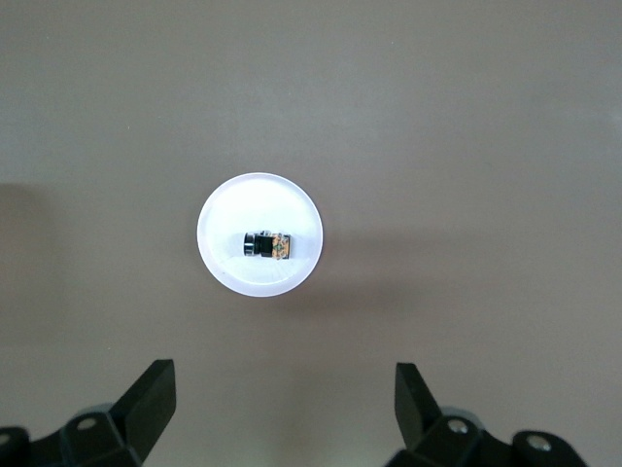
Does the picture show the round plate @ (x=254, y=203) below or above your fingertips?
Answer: above
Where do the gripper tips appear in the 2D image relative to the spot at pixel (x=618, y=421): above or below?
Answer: above
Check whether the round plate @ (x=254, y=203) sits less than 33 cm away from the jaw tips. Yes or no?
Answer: no
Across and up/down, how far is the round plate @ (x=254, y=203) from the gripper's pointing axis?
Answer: 7.4 cm to the left and 6.0 cm up
